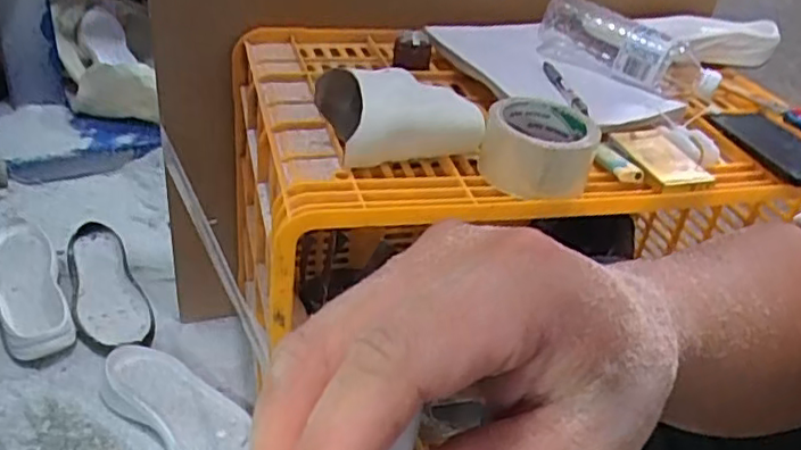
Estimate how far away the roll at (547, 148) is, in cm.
62.5
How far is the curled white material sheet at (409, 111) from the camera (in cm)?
63.9
